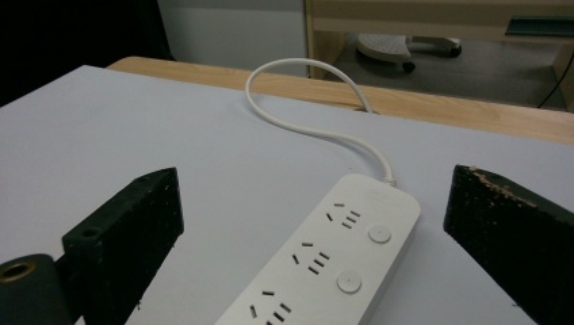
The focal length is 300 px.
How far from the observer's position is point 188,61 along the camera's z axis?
1.517 m

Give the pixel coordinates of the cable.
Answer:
(293,129)

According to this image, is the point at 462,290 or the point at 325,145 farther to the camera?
the point at 325,145

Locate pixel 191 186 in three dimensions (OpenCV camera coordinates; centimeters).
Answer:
(-9.7, 2.4, 30.0)

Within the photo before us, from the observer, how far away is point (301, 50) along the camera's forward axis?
139.3cm

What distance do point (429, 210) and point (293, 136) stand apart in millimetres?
165

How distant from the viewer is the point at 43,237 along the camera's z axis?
270mm

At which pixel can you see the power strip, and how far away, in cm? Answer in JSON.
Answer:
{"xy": [339, 259], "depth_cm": 19.2}

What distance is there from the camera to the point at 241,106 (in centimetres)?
40.3

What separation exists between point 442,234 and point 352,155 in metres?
0.116

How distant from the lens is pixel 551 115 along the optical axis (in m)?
0.354

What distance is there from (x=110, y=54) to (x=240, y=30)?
1.842 feet

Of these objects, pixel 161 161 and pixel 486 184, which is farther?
pixel 161 161

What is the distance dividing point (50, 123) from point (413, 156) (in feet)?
1.587

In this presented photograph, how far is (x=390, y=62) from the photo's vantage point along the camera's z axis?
1.614 meters

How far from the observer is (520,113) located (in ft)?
1.187

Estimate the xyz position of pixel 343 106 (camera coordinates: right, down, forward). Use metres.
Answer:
(0.079, -0.078, 0.409)

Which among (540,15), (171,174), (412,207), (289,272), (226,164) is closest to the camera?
(171,174)

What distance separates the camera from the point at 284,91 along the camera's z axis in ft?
1.484
